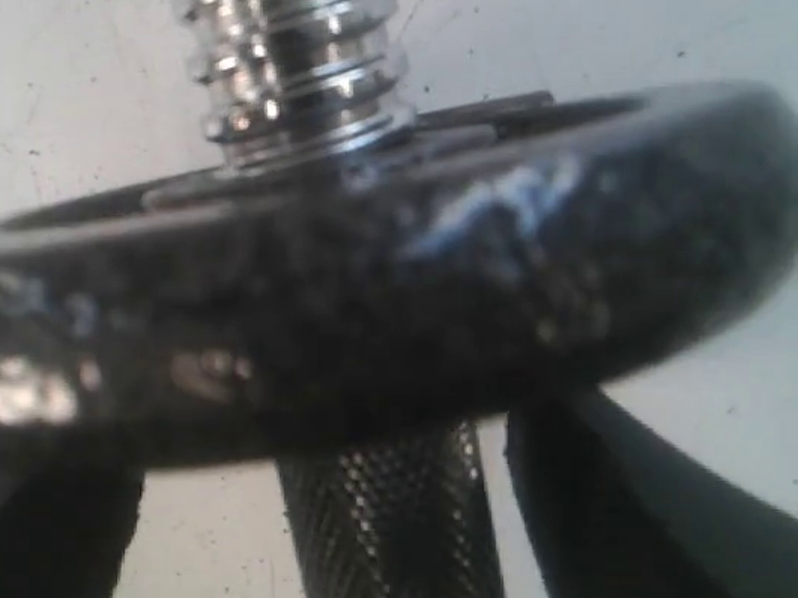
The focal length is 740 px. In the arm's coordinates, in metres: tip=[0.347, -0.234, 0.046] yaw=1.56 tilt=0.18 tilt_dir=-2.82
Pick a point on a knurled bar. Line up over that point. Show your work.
Knurled bar: pixel (391, 517)
Going straight down, the gripper lands at: (324, 402)
Gap right in the image ≈ 0.009 m
Gap up in the image ≈ 0.002 m
Image right, in the arm's axes = (cos(yaw), sin(yaw)) = (cos(1.56), sin(1.56)) = (0.011, 1.000)
Image up, in the arm's axes = (-sin(yaw), cos(yaw)) = (-1.000, 0.011)
Move = gap right · image right + gap up · image up = 0.009 · (0.011, 1.000) + 0.002 · (-1.000, 0.011) = (-0.002, 0.009) m
Target = tip + move = (0.347, -0.234) + (-0.002, 0.009) = (0.345, -0.225) m
Length of the move = √((-0.002)² + 0.009²) = 0.009 m
Lined up before the move (within 0.02 m)? 0.009 < 0.02, so yes
